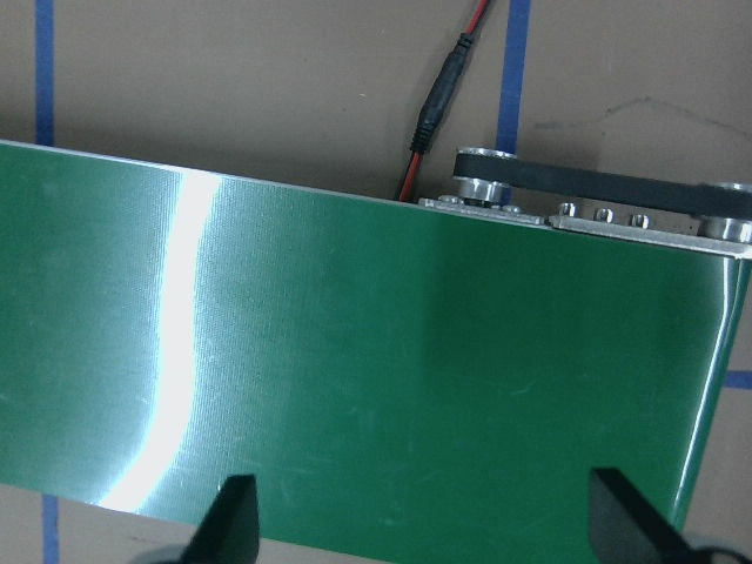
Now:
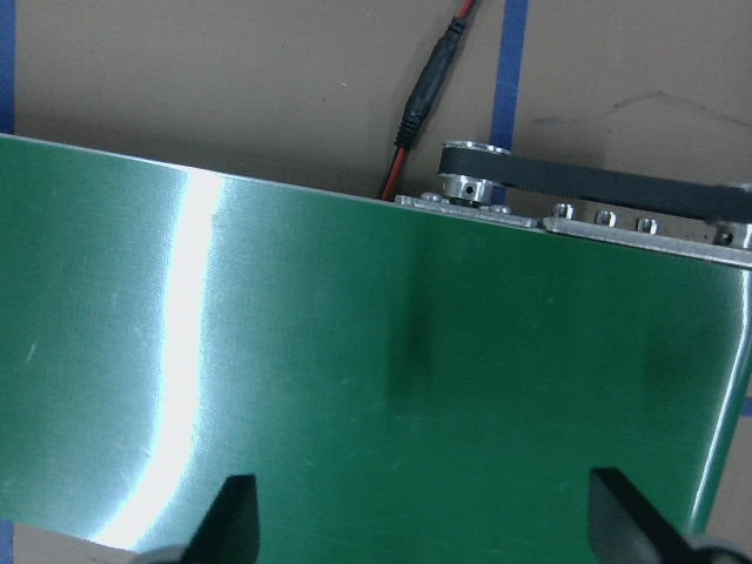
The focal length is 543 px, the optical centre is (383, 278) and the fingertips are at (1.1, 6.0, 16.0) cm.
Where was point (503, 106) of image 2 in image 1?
[508, 112]
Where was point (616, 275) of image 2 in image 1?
[614, 265]
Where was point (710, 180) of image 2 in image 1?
[693, 179]
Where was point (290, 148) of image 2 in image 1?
[312, 154]
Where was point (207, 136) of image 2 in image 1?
[233, 144]
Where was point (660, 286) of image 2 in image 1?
[653, 274]
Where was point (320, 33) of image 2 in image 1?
[339, 49]
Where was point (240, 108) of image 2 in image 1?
[265, 118]
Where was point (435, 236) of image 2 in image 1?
[450, 234]
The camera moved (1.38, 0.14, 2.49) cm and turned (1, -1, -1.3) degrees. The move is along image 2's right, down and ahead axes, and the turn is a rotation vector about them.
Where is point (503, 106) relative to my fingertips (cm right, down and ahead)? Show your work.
Same point in image 1: (508, 112)
Lens distortion: small
Without the rotation = (508, 112) rotated by (-1, 1, 1.3) degrees = (521, 125)
Shift in y = 125 − 106 = 19 px
Pixels from centre = 125 − 278 = -153 px
Depth = (focal length × move down − pixels from centre × move ahead) ÷ shift = (543 × 0.14 − (-153) × 2.49) ÷ 19 = (76.02 − (-380.97)) ÷ 19 = 456.99 ÷ 19 = 24.1 cm
Right of the camera = (x − centre x) × depth ÷ focal length = (503 − 383) × 24.1 ÷ 543 = 5.3 cm
Down from the camera = (y − centre y) × depth ÷ focal length = (106 − 278) × 24.1 ÷ 543 = -7.6 cm
Offset = (right, down, depth) − fingertips = (5.3, -7.6, 24.1) − (1.1, 6.0, 16.0) = (4.2, -13.6, 8.1) cm
Would closing now pinch that exact spot? no
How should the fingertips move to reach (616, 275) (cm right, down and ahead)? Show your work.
Same point in image 1: (614, 265)
Lens distortion: small
Without the rotation = (614, 265) rotated by (-1, 1, 1.3) degrees = (625, 280)
Shift in x = 625 − 616 = 9 px, too small to triangulate
Depth by eye ≈ 18.2 cm
Right of the camera = (x − centre x) × depth ÷ focal length = (616 − 383) × 18.2 ÷ 543 = 7.8 cm
Down from the camera = (y − centre y) × depth ÷ focal length = (275 − 278) × 18.2 ÷ 543 = -0.1 cm
Offset = (right, down, depth) − fingertips = (7.8, -0.1, 18.2) − (1.1, 6.0, 16.0) = (6.7, -6.1, 2.2) cm
Would closing now pinch that exact spot? no
